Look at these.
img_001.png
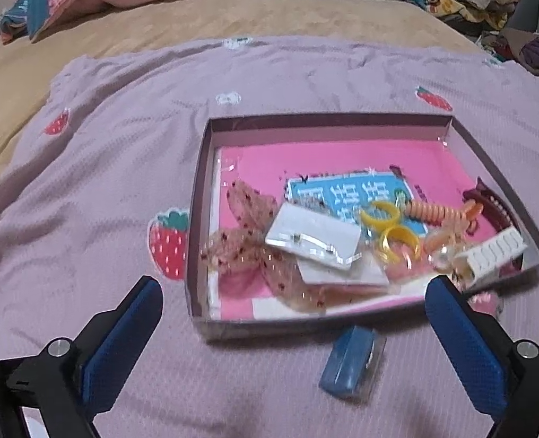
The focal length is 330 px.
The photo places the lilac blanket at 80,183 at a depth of 304 millimeters.
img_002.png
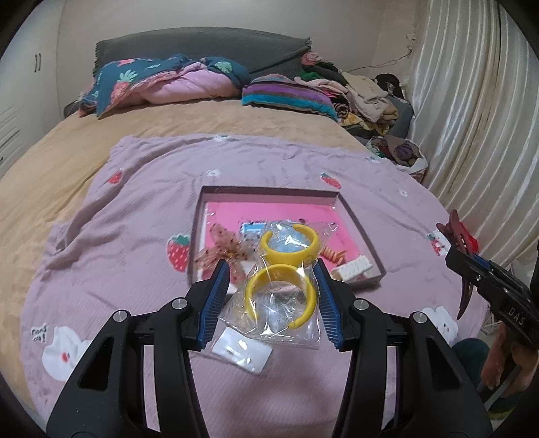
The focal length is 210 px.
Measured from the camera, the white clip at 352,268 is 294 millimeters away.
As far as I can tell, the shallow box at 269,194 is 429 millimeters from the camera.
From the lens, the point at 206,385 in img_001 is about 197 millimeters away.
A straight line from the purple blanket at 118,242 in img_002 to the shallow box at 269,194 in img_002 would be 311 millimeters long.
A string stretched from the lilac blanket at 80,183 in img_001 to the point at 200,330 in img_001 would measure 213 millimeters.
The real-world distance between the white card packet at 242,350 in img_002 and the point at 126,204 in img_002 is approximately 330 millimeters.
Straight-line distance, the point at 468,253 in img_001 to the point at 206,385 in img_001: 214 millimeters.
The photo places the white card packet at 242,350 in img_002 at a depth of 208 millimeters.
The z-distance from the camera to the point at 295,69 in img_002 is 1676 millimeters.
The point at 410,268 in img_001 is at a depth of 247 millimeters.
